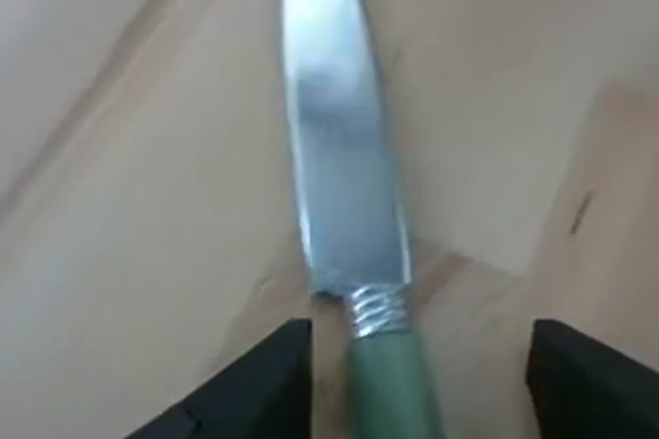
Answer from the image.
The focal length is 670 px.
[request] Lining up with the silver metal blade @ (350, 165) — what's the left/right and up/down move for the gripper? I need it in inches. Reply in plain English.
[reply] The offset is 0.5 inches to the left and 1.0 inches up.
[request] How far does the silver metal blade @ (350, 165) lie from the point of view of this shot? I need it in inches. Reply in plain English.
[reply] Roughly 4.9 inches from the viewpoint.
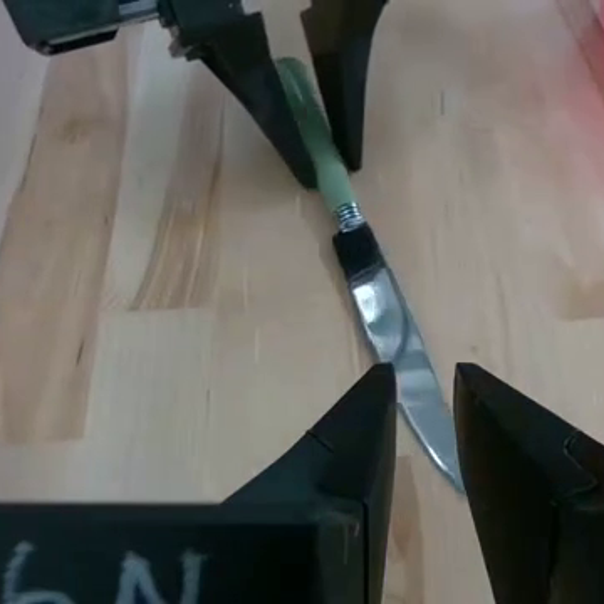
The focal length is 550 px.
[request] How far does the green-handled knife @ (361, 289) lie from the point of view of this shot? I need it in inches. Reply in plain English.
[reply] Roughly 8.6 inches from the viewpoint.
